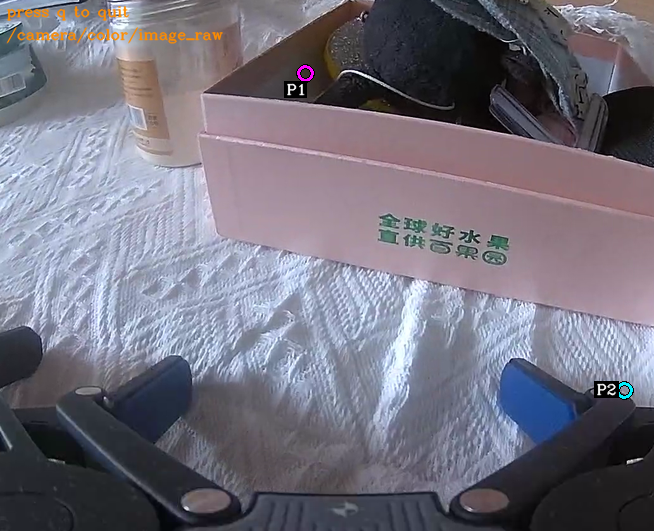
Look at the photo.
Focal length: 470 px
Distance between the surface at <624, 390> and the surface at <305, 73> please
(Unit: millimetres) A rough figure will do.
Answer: ~212 millimeters
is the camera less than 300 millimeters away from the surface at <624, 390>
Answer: yep
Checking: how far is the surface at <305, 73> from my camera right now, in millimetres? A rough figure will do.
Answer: ~235 millimeters
